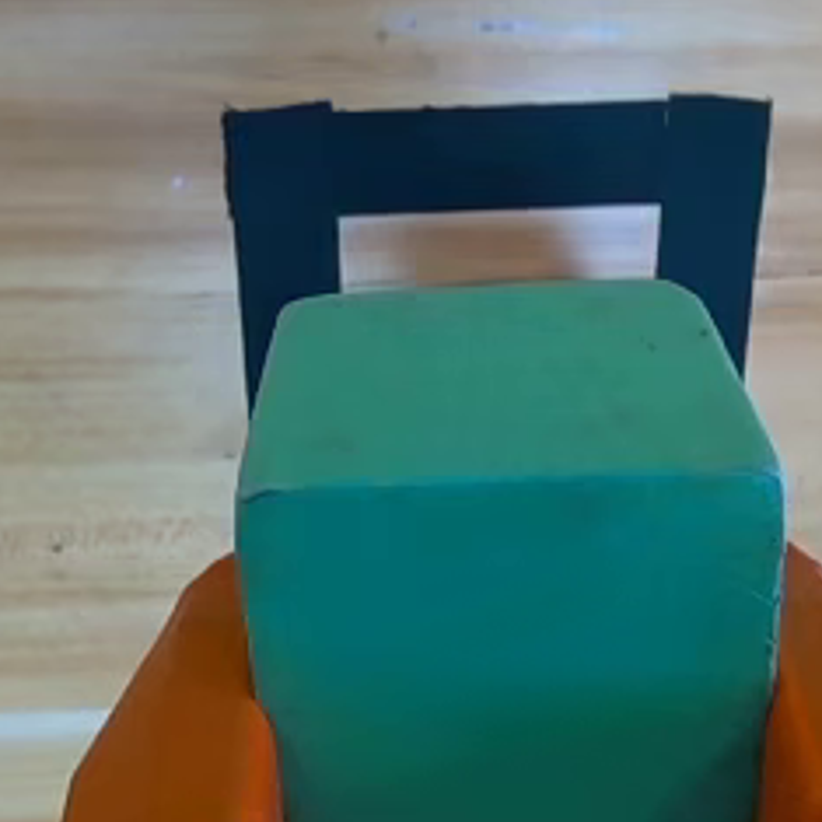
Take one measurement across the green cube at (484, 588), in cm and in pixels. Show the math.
Physical span ≈ 4.2 cm
Edge pixels: (248, 598), (782, 576)
Span in the image = √((782 − 248)² + (598 − 576)²) = 534 px
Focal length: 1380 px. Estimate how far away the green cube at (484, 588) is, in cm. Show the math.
Depth = focal length × physical span ÷ span in the image = 1380 × 4.2 ÷ 534 = 10.9 cm
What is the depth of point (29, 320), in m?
0.268
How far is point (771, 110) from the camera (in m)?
0.259
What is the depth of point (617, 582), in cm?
10.8
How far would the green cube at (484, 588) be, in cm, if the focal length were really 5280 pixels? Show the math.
Depth = focal length × physical span ÷ span in the image = 5280 × 4.2 ÷ 534 = 41.5 cm
